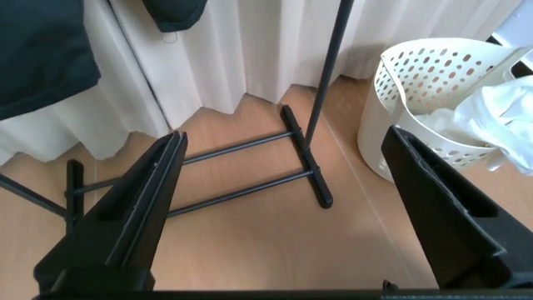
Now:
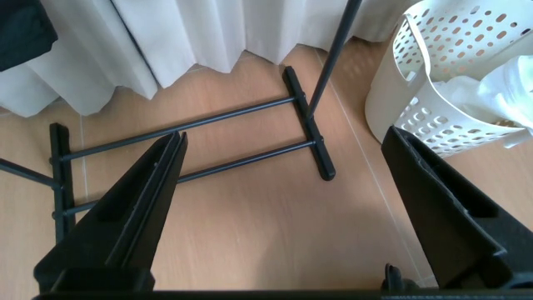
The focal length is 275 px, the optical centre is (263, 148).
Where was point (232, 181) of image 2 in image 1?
[235, 210]
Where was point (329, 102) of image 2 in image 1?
[324, 135]
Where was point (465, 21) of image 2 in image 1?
[437, 61]
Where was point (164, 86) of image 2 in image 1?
[174, 127]
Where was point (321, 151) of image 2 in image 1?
[318, 180]
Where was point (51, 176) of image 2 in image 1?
[65, 207]
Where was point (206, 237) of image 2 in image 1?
[211, 266]
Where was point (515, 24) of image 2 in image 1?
[479, 62]
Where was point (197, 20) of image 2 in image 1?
[204, 66]
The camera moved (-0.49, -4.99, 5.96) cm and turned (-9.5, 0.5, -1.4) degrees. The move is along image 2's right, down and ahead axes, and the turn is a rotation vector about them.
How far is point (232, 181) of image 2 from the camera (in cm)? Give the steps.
Same point in image 1: (235, 210)
Lens distortion: small
Without the rotation = (235, 210) rotated by (9.5, -0.5, 1.4) degrees = (232, 163)
Shift in y = 163 - 181 = -18 px
Pixels from centre = 163 - 148 = 15 px
Depth = (focal length × move down - pixels from centre × move ahead) / shift = (275 × (-4.99) - 15 × 5.96) / (-18) = (-1372.25 - 89.4) / (-18) = -1461.65 / (-18) = 81.2 cm
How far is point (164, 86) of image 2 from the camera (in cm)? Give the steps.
Same point in image 1: (174, 127)
Lens distortion: small
Without the rotation = (174, 127) rotated by (9.5, -0.5, 1.4) degrees = (170, 78)
Shift in y = 78 - 86 = -8 px, too small to triangulate
Depth by eye ≈ 86.9 cm
